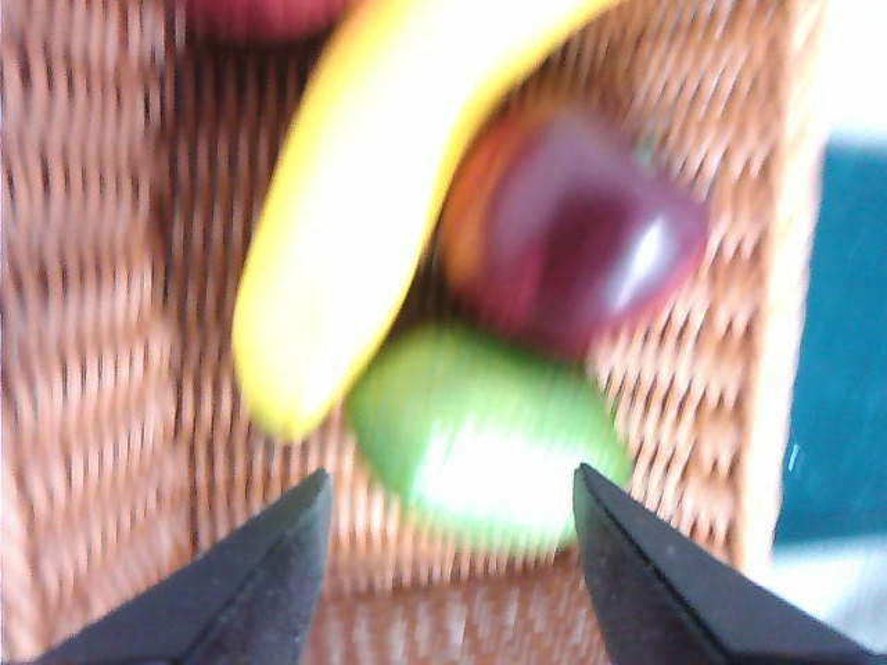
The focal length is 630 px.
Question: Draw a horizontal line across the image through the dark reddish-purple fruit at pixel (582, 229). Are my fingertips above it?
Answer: no

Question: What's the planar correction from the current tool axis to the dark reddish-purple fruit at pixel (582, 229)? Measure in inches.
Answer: 1.1 in right, then 1.7 in up

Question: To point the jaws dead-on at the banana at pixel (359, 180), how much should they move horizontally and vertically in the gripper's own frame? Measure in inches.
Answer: 0.9 in left, then 2.1 in up

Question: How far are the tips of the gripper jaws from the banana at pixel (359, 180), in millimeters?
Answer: ~69 mm

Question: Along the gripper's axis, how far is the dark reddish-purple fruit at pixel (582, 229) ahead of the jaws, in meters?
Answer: ~0.035 m

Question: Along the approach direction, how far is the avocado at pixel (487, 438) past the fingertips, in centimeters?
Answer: ~3.6 cm

